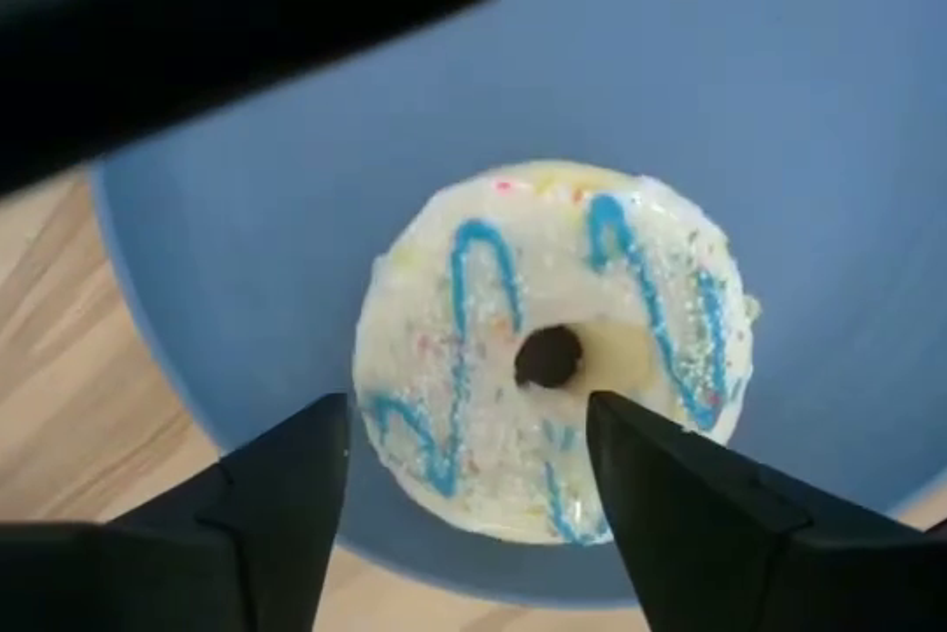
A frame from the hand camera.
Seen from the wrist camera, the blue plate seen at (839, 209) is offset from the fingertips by 9 cm right.
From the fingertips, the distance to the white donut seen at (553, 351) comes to 2 cm.
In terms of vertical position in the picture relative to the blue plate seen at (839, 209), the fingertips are further down.
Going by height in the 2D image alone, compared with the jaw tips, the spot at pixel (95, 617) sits lower.
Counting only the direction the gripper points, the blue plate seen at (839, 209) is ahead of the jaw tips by 4 cm.
